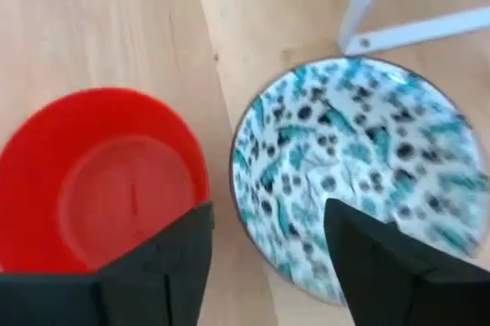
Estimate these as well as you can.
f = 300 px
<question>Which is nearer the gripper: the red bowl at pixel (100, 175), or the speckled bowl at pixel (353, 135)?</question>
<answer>speckled bowl</answer>
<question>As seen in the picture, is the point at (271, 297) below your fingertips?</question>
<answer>yes</answer>
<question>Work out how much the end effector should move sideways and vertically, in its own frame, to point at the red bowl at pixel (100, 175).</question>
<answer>left by 0.102 m and down by 0.024 m</answer>
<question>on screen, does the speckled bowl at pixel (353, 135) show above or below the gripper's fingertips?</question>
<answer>above</answer>
